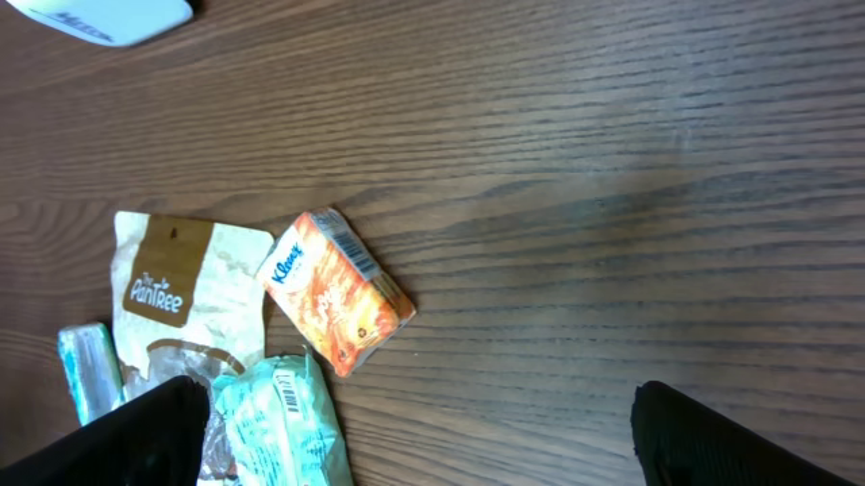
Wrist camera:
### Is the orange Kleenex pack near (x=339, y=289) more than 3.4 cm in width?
Yes

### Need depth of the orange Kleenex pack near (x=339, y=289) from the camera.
214 mm

